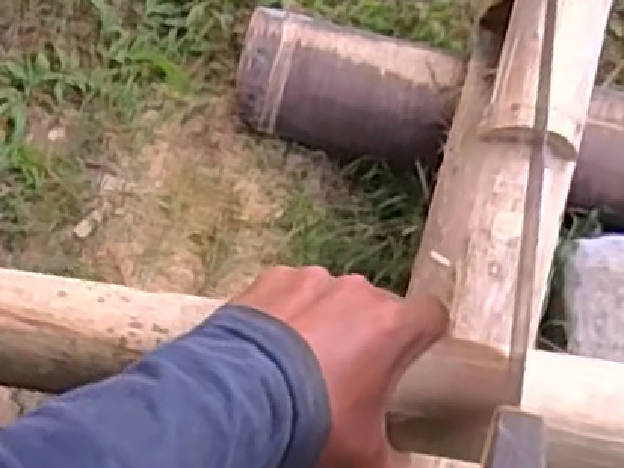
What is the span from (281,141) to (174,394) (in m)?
0.451

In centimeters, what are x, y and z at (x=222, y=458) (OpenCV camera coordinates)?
(-3.7, 9.4, 41.6)

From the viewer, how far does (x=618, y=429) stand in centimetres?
49.2

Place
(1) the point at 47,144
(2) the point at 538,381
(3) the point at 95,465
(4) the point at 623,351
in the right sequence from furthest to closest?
1. (1) the point at 47,144
2. (4) the point at 623,351
3. (2) the point at 538,381
4. (3) the point at 95,465

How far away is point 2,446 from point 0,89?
56.4 cm

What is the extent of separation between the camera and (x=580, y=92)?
2.336 feet

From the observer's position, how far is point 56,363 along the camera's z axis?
0.507m

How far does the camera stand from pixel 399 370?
48.8 cm

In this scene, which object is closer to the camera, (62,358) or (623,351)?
(62,358)

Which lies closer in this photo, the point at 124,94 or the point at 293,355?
the point at 293,355

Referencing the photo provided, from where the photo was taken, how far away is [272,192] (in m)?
0.811

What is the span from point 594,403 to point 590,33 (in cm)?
33.0

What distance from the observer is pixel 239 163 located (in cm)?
82.9

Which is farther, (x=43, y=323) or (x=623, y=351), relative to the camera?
(x=623, y=351)

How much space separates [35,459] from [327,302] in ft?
0.566

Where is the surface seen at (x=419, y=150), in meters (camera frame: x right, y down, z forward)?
(0.082, -0.065, 0.794)

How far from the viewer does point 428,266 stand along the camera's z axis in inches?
26.54

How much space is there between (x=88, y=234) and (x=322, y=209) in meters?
0.188

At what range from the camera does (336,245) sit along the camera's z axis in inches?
30.66

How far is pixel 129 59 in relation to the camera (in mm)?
887

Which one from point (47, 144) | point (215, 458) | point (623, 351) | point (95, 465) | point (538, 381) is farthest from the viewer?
point (47, 144)

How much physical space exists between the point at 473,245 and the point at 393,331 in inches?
7.61

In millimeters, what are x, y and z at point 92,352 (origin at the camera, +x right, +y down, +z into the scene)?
(-112, 61, 504)
